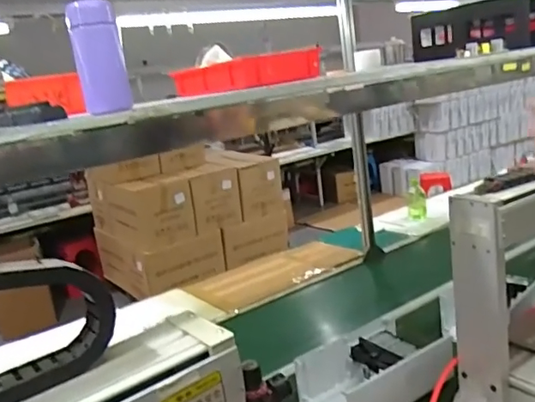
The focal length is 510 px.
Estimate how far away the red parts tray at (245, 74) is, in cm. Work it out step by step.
Edges: (174, 82), (320, 60)
Physical size ≈ 43.3 cm
Apparent size = √((320 - 174)² + (82 - 60)²) = 148 px
Distance = focal length · physical size / apparent size = 510 · 43.3 / 148 = 149.2 cm
